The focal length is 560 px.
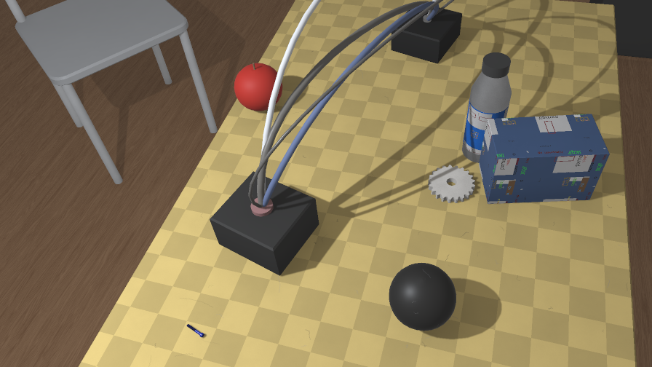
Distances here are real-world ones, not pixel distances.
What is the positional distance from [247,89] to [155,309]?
320 millimetres

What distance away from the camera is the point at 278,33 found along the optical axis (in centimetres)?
94.0

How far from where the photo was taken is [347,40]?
63.2 centimetres

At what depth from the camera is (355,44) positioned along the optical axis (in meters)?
0.90

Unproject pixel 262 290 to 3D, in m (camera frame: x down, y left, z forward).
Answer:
(0.119, 0.070, 0.614)

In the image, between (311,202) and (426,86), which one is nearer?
(311,202)

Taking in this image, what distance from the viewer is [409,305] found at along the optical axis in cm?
52.9

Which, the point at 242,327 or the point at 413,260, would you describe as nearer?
the point at 242,327

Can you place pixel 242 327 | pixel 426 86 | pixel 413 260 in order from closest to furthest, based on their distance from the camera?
pixel 242 327, pixel 413 260, pixel 426 86

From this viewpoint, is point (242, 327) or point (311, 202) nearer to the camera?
point (242, 327)

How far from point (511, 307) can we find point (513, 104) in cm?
32.1

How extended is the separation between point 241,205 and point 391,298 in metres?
0.20

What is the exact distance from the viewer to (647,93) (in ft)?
6.59

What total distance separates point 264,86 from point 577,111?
430 mm

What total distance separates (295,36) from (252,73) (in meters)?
0.20

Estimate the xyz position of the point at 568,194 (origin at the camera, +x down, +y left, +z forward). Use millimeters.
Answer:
(12, -285, 652)

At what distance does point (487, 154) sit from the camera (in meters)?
0.66

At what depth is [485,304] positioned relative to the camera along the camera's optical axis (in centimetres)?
58.3

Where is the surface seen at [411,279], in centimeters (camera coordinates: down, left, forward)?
(9.3, -8.2, 53.5)

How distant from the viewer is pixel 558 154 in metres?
0.61

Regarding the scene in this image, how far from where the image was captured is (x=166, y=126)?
82.54 inches

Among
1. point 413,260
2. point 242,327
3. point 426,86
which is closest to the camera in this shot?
point 242,327

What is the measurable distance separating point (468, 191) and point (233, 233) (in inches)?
11.19
